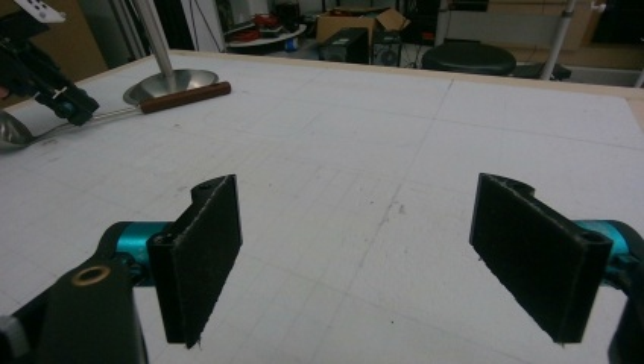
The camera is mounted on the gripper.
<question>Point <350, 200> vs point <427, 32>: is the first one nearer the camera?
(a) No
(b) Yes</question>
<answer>b</answer>
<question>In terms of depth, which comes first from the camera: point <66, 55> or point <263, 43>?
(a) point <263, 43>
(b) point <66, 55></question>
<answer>b</answer>
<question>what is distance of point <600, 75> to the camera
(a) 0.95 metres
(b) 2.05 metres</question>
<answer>b</answer>
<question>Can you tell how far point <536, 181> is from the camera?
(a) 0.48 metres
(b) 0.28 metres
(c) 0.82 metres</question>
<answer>b</answer>
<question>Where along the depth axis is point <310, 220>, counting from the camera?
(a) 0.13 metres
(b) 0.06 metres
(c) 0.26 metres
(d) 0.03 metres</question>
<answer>c</answer>
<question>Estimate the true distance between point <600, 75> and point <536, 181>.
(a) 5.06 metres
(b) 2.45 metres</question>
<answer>b</answer>
